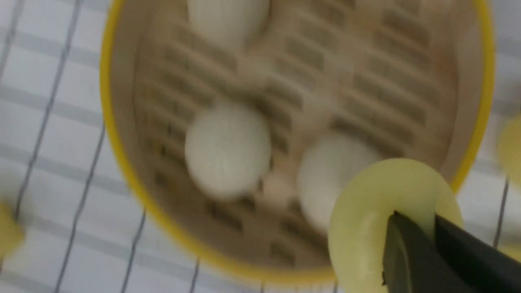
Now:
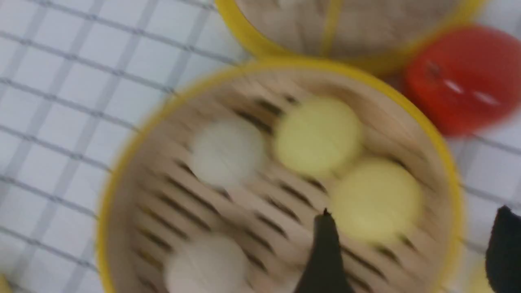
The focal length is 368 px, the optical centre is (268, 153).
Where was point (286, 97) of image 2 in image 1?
out of view
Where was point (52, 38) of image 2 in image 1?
out of view
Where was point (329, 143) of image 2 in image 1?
out of view
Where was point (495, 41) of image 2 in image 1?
out of view
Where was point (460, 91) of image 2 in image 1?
out of view
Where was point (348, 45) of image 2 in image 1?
out of view
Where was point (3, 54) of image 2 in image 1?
out of view
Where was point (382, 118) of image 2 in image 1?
out of view
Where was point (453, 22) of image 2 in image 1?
out of view
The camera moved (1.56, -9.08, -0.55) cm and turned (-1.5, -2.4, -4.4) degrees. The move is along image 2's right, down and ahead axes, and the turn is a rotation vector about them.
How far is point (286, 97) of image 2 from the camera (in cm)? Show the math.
In image 1: out of view, so can't triangulate
Depth by eye ≈ 26.3 cm
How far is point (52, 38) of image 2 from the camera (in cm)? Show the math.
In image 1: out of view, so can't triangulate
Depth by eye ≈ 34.9 cm
